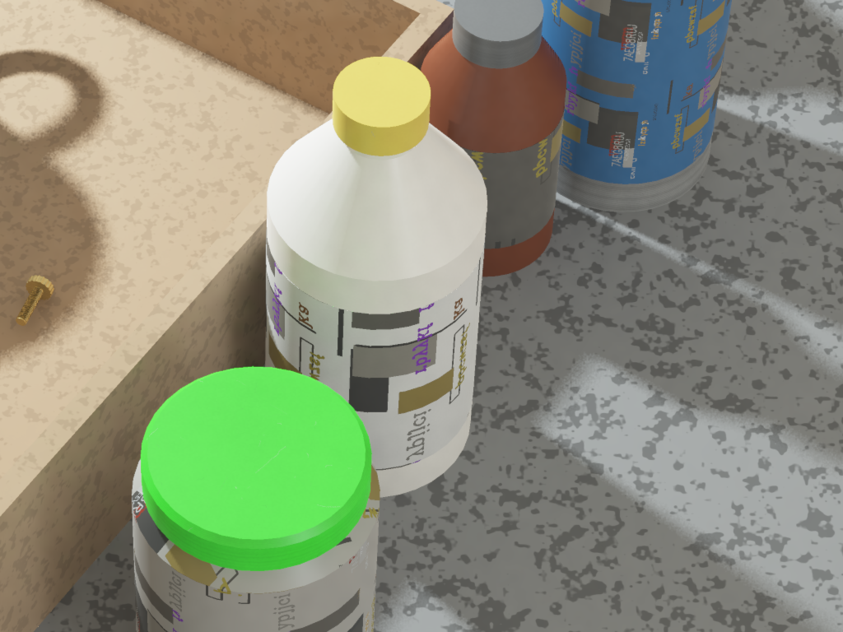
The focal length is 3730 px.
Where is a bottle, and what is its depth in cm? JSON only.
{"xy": [381, 269], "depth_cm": 116.0}
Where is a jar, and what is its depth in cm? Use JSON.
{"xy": [255, 508], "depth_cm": 110.3}
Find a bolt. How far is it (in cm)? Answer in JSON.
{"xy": [36, 293], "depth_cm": 128.6}
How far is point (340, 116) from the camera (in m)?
1.143
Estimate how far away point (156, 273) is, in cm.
130.2
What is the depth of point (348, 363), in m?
1.193
